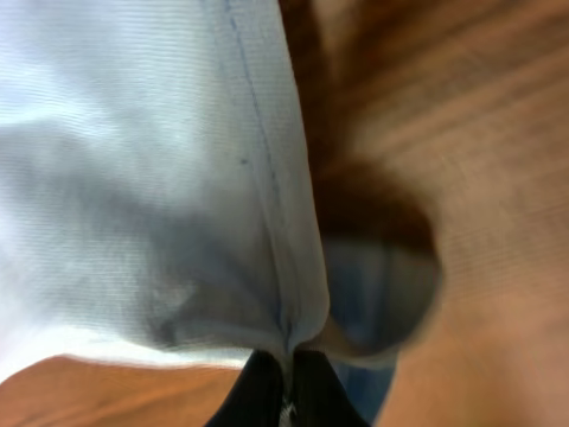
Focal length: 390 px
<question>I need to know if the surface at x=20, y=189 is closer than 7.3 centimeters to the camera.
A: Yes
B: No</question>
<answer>B</answer>
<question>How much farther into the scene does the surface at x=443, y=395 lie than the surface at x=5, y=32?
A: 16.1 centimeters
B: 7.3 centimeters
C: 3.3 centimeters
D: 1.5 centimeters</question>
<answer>B</answer>
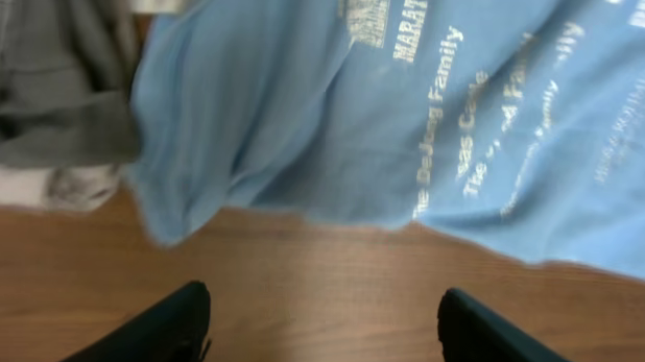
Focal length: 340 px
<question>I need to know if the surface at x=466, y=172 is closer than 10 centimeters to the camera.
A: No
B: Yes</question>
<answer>A</answer>
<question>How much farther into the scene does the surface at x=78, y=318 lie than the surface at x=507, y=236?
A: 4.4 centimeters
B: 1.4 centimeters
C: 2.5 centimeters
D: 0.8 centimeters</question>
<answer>A</answer>
